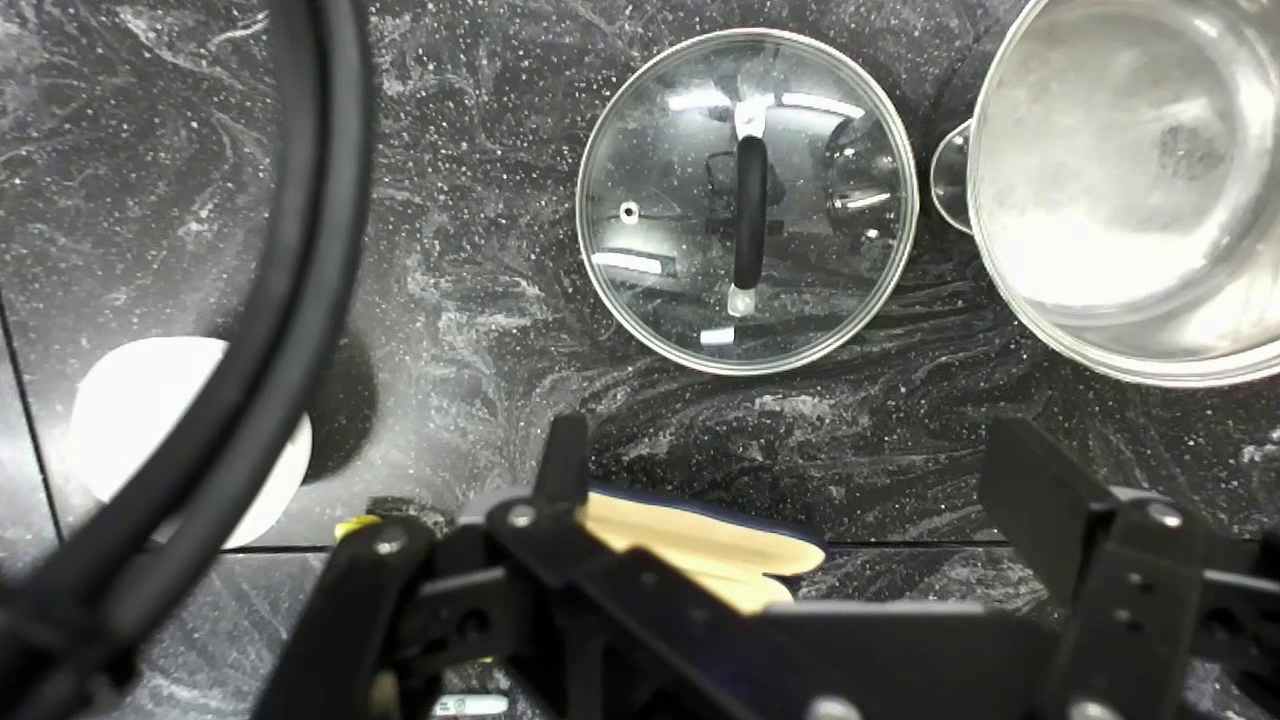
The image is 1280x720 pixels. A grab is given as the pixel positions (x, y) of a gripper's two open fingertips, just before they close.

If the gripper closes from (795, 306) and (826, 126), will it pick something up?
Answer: No

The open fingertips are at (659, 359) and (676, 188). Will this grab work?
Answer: No

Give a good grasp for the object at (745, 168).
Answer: [[711, 210], [784, 211]]

